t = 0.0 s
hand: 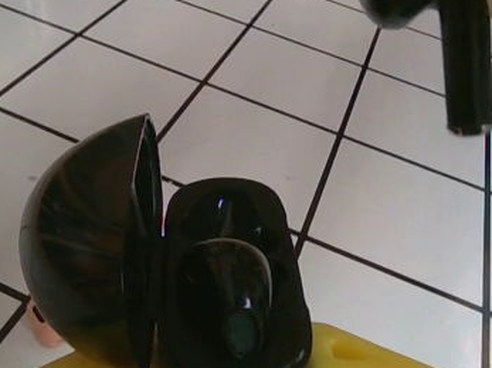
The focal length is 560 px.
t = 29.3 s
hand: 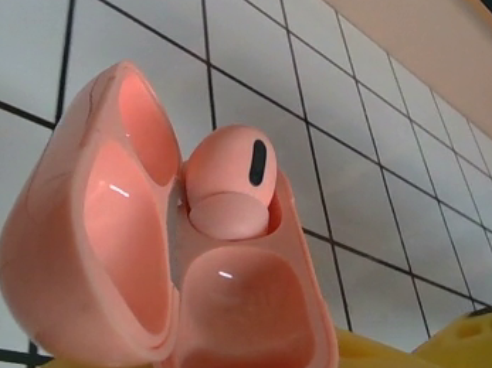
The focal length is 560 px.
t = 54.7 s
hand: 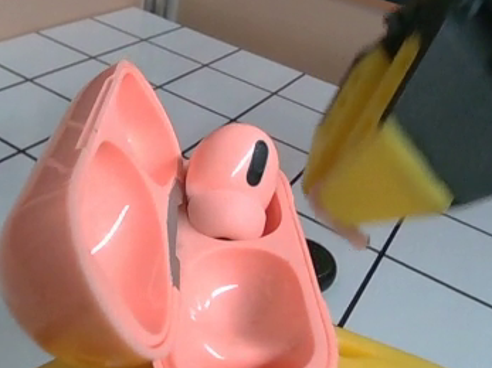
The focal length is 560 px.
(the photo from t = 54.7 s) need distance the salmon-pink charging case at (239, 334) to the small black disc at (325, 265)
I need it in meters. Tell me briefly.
Approximately 0.343 m.

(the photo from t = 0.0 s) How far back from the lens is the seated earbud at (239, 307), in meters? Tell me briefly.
The seated earbud at (239, 307) sits about 0.067 m away.

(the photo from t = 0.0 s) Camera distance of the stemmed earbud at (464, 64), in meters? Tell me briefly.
Depth: 0.075 m.

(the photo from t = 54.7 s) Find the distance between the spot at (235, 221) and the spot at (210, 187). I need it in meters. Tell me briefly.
Estimated: 0.007 m.

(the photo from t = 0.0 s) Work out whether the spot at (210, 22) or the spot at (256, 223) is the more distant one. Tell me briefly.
The spot at (210, 22) is further away.

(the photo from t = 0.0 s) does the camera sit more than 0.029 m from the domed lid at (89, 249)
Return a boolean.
true

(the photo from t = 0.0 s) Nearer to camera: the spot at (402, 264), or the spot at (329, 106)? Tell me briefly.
It looks like the spot at (402, 264) is nearer.

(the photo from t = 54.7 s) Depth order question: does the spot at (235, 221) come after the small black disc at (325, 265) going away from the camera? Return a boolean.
false

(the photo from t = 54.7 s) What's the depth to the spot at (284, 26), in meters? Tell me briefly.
Maybe 0.805 m.

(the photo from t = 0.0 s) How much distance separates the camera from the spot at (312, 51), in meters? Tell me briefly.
Roughly 0.449 m.

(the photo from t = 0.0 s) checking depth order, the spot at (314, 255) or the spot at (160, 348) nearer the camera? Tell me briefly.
Going with the spot at (160, 348).

